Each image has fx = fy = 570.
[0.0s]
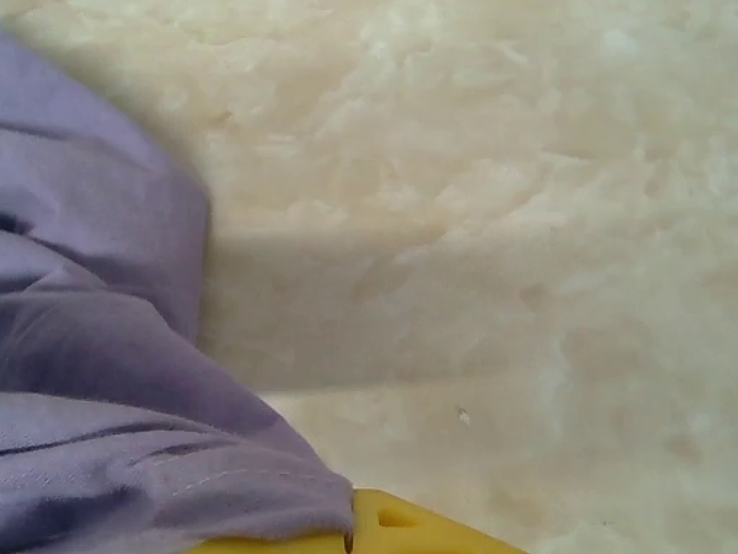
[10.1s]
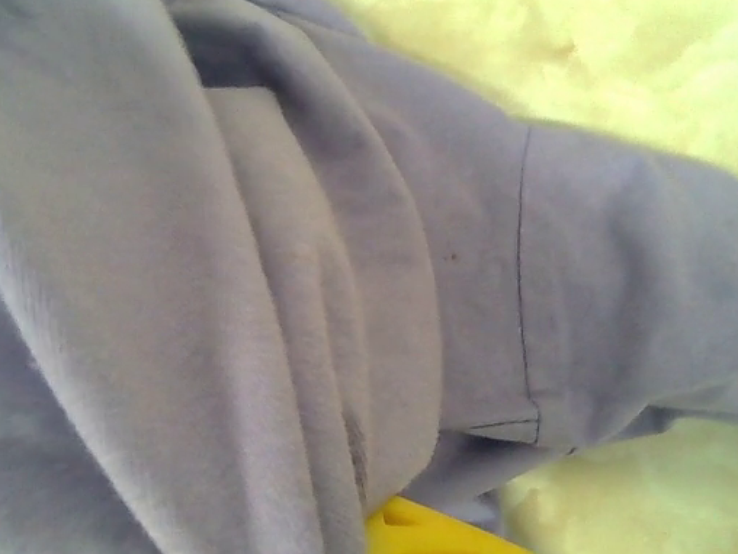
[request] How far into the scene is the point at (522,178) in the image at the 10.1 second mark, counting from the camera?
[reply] 203 millimetres
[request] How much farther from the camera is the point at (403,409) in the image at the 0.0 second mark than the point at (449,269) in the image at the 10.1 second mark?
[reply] 31 millimetres
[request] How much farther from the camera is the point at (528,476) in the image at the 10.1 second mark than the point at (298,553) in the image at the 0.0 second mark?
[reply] 135 millimetres
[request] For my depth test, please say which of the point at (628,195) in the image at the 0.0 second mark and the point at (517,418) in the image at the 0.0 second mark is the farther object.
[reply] The point at (628,195) in the image at the 0.0 second mark
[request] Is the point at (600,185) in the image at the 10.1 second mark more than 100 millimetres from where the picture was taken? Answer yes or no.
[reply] Yes
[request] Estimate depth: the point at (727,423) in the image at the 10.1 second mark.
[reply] 202 millimetres
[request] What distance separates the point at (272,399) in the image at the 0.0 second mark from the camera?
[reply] 226 millimetres
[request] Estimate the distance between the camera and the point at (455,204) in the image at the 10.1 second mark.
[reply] 200 millimetres
